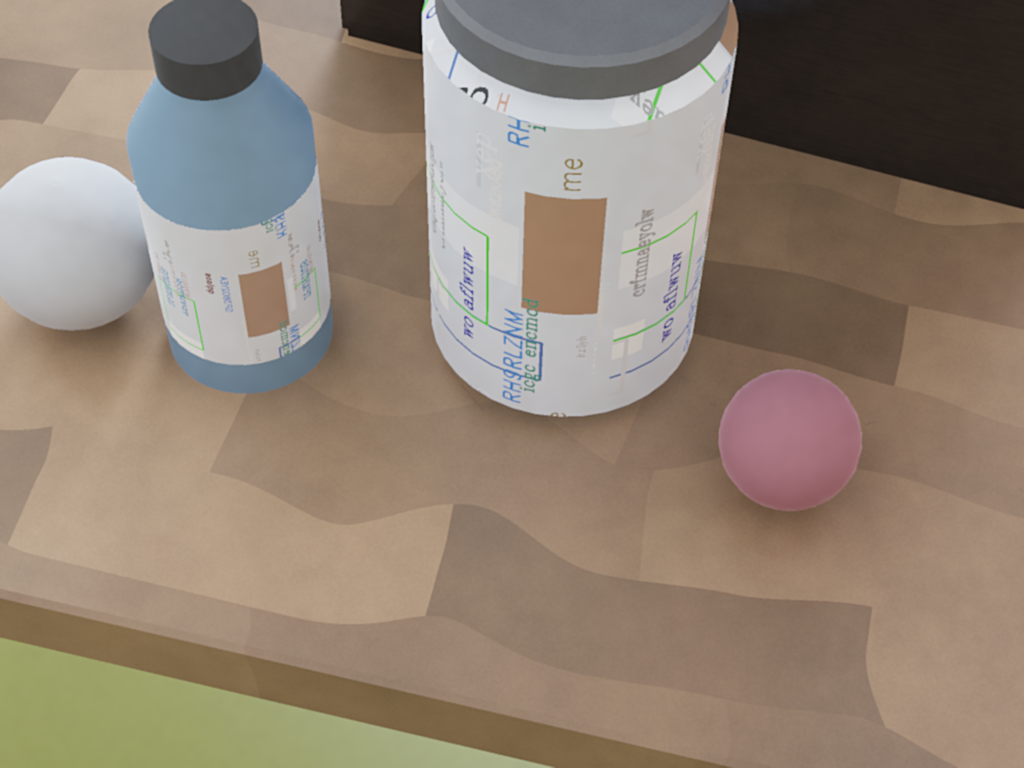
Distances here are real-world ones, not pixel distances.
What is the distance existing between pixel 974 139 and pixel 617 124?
20.0cm

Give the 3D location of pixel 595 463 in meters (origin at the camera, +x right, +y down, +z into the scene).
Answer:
(0.026, 0.025, 0.544)

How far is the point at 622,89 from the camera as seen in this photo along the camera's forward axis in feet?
1.46

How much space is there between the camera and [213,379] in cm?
55.5

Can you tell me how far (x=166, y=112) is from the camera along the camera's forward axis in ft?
1.58

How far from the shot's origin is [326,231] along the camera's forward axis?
60.3 centimetres

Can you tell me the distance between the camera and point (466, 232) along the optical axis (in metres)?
0.50

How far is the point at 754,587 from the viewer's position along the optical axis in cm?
51.6

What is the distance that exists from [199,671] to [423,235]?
0.569 ft

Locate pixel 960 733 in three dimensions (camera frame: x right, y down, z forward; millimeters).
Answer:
(126, 99, 488)

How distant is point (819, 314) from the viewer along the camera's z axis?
583 mm

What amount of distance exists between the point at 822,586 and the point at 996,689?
0.06 metres

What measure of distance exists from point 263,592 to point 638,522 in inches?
4.54

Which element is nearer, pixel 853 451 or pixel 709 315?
pixel 853 451

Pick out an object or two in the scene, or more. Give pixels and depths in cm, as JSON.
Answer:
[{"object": "ball", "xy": [72, 244], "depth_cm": 53.3}]

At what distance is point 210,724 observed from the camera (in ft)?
4.26

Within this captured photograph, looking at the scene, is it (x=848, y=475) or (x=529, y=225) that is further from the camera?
(x=848, y=475)

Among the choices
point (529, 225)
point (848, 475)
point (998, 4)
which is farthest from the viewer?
point (998, 4)
